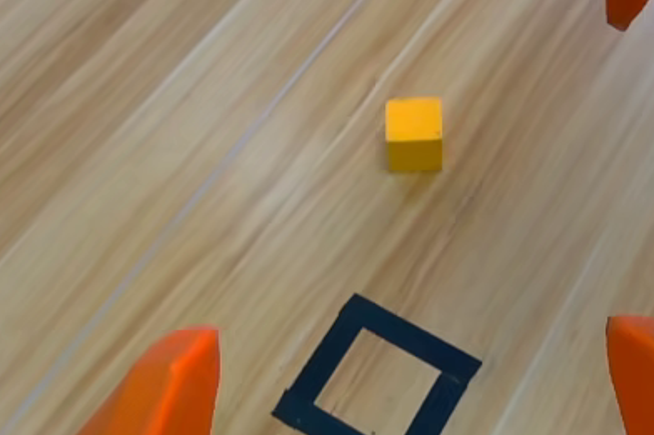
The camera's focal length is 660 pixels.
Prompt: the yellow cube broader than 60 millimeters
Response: No.

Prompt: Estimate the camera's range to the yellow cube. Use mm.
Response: 469 millimeters.

